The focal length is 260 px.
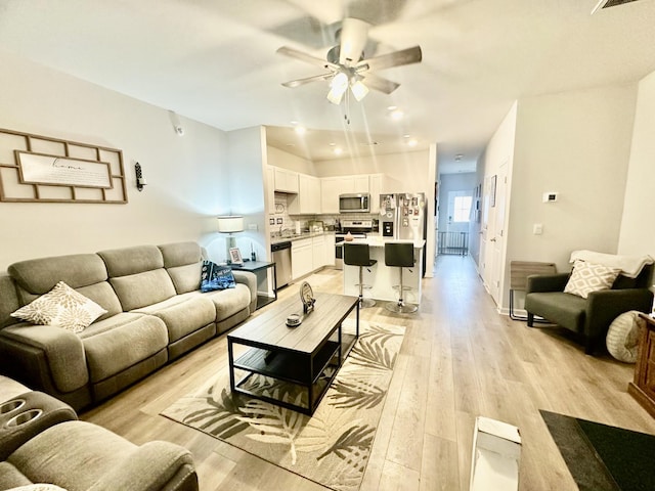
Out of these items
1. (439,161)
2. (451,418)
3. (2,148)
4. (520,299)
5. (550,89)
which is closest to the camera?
(451,418)

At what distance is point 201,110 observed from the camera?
3471 mm

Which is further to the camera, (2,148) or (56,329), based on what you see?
(2,148)

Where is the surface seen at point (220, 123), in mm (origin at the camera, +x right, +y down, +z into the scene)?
(-1609, -1840, 3953)

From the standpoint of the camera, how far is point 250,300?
3.39 metres

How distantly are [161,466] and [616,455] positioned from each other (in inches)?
92.8

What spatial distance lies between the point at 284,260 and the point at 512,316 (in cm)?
356

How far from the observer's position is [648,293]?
2.45 m

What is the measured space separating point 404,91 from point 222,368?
3463 millimetres

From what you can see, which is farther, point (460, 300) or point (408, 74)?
point (460, 300)

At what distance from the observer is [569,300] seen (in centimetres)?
279

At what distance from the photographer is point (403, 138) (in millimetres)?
4898

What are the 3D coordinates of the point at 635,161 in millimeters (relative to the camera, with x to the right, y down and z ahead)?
(3321, -912, 2838)

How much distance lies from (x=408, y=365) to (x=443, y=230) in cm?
801

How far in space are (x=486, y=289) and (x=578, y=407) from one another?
9.66ft

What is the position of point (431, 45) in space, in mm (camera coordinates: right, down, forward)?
(845, -1628, 2139)

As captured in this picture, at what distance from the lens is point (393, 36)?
2029 mm

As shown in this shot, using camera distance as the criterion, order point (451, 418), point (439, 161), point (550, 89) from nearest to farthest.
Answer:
1. point (451, 418)
2. point (550, 89)
3. point (439, 161)

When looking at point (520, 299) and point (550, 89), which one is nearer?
point (550, 89)

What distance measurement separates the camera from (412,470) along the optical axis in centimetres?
146

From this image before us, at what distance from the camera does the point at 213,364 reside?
2.51m

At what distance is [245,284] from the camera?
341 cm

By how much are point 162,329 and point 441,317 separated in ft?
10.6
